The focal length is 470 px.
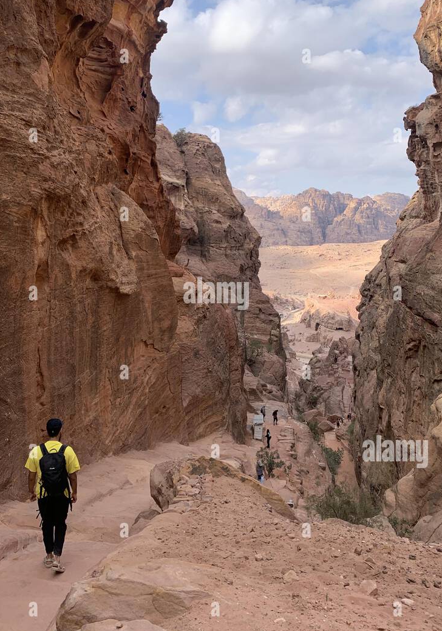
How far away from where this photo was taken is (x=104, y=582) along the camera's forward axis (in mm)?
3308

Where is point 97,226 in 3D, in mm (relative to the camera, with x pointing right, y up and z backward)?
(-2898, 2081, -10901)

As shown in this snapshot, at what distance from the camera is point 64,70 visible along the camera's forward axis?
11778 millimetres

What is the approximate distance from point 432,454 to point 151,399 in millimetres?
7644

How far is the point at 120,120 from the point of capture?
16.9m

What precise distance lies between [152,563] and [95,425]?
721 cm

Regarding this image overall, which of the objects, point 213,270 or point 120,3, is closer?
point 120,3

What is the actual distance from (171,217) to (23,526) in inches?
650

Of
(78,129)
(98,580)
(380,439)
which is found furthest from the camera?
(380,439)

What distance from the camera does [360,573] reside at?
13.9ft

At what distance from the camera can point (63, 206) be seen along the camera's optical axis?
930 cm

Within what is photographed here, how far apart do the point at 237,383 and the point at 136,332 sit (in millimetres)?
11673

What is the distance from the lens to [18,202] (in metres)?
7.81

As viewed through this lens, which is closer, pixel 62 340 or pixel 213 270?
pixel 62 340

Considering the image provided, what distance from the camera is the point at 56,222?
9.16m

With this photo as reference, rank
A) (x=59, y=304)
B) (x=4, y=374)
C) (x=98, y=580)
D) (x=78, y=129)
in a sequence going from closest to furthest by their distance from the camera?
(x=98, y=580) < (x=4, y=374) < (x=59, y=304) < (x=78, y=129)

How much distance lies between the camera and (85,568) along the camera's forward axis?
5.21m

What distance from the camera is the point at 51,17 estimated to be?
9680 mm

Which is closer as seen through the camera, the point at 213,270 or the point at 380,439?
the point at 380,439

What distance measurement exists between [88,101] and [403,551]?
15.0 m

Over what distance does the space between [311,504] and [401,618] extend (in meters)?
9.94

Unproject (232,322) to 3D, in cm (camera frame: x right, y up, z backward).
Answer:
(58, -37, -2435)

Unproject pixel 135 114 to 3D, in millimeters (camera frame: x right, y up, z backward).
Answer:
(-3358, 7880, -18364)
